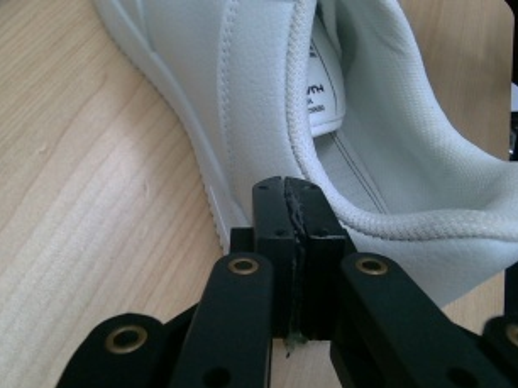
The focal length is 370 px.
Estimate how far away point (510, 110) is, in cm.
29.4
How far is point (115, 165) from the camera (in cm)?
17.0
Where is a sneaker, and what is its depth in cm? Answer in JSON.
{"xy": [290, 80], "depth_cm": 12.5}
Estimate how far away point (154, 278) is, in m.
0.156
